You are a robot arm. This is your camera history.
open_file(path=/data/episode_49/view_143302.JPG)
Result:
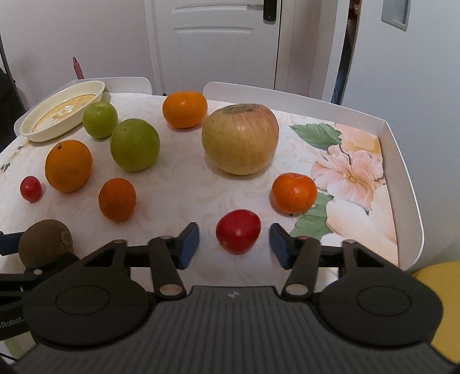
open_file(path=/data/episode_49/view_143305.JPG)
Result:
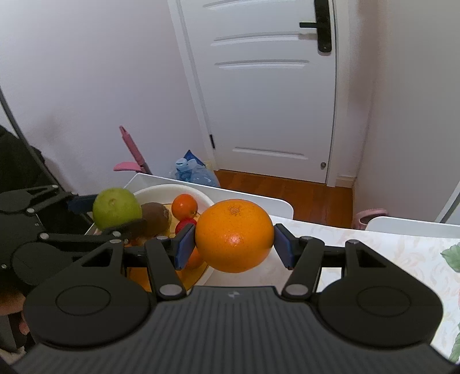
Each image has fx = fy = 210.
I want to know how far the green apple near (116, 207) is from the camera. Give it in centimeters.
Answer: 17.0 cm
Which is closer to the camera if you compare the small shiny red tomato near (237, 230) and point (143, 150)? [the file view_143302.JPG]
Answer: The small shiny red tomato near (237, 230)
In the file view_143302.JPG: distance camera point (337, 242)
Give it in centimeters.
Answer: 15.6 cm
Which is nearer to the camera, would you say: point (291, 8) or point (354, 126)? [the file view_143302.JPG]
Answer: Point (354, 126)
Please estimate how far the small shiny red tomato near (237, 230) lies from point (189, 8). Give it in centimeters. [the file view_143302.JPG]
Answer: 126.5 cm
